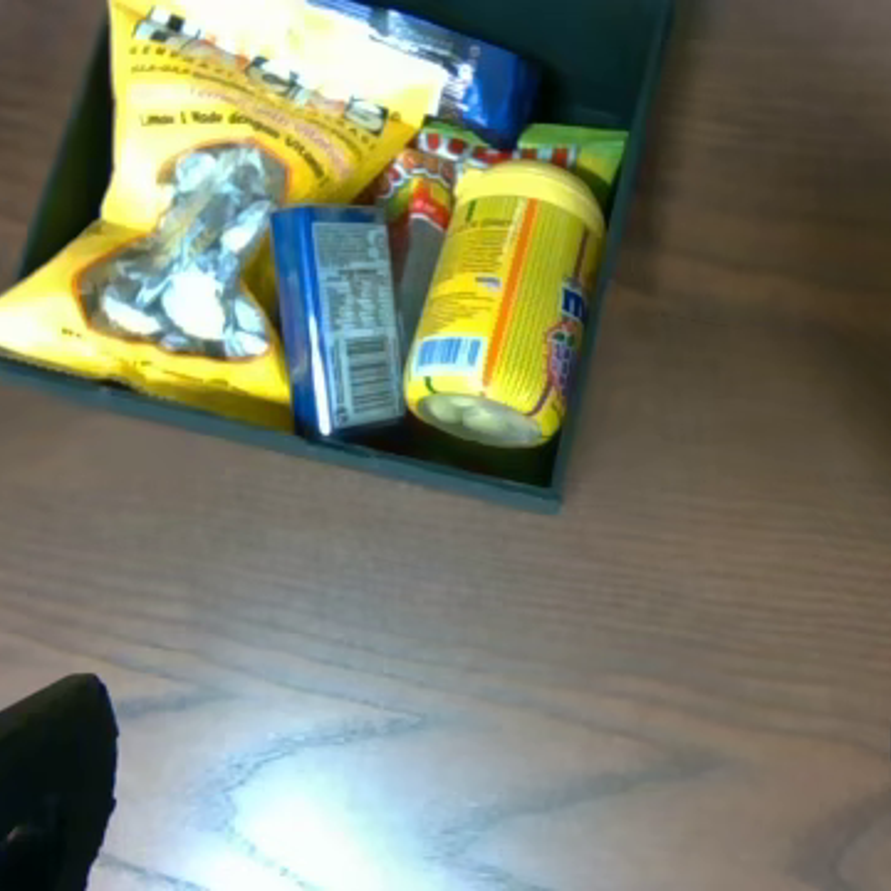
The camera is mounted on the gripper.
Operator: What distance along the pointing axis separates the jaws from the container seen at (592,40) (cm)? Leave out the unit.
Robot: 26.0
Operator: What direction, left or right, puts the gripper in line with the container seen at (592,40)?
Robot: right
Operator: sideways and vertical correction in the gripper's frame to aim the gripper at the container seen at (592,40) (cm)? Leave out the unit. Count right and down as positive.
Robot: 3.4, -8.3
